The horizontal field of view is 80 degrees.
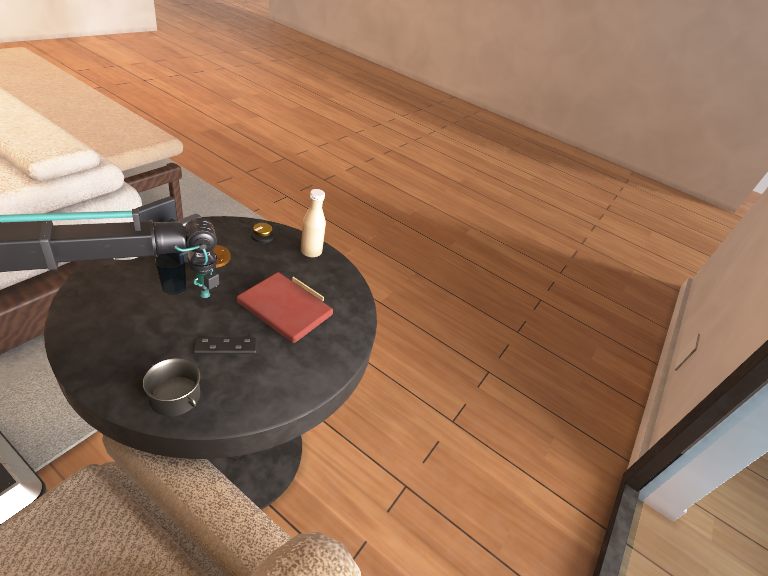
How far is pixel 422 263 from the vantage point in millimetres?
2933

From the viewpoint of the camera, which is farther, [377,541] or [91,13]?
[91,13]

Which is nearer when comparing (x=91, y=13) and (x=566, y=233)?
(x=566, y=233)

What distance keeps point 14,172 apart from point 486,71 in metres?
4.77

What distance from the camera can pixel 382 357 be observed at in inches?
89.99

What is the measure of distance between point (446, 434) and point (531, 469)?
1.261 feet

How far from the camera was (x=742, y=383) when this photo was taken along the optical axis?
1.48 meters

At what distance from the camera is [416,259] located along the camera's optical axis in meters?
2.95

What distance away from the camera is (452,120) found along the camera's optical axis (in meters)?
4.97

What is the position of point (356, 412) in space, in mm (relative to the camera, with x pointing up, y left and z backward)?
(-546, 121, -2022)

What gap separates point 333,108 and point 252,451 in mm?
4158

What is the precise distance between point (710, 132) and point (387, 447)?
4.44 metres

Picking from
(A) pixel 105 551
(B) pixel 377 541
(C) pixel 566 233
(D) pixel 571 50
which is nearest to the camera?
(A) pixel 105 551

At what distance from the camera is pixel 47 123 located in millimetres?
2035

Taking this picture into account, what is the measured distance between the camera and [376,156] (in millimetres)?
3964

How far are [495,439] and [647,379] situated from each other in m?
1.07

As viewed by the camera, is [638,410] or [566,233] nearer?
[638,410]

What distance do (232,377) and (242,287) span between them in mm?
318

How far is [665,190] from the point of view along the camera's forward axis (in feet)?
15.16

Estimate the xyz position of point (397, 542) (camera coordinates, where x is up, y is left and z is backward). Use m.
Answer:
(-0.911, -0.048, -1.651)

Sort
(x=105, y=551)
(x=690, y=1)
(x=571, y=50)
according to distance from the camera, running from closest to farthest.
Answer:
1. (x=105, y=551)
2. (x=690, y=1)
3. (x=571, y=50)

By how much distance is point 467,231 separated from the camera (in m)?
3.33

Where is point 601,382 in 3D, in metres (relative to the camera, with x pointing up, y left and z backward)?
(-0.500, -1.151, -2.441)
